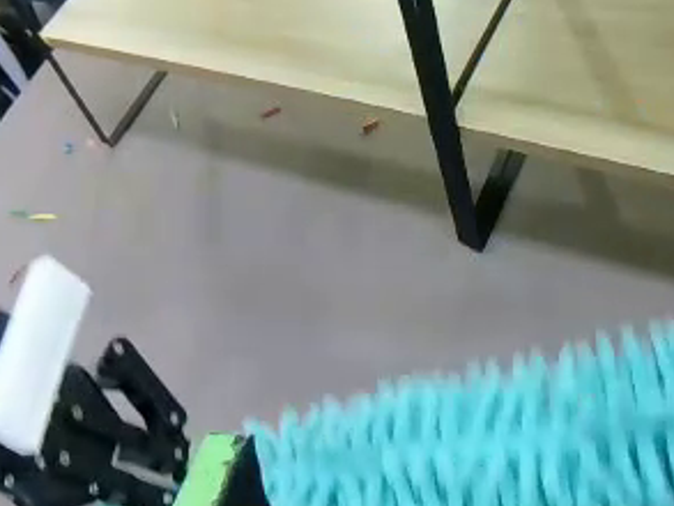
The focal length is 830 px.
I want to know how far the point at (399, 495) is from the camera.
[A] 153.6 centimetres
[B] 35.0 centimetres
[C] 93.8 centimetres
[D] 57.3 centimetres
[B]
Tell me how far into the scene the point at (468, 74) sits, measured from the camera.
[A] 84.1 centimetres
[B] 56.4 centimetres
[B]
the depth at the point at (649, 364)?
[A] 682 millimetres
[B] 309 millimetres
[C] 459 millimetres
[B]
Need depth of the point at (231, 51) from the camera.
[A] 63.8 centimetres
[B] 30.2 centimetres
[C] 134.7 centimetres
[A]
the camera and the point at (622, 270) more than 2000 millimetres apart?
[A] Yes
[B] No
[B]
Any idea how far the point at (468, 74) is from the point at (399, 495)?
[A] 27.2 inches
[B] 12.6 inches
[B]
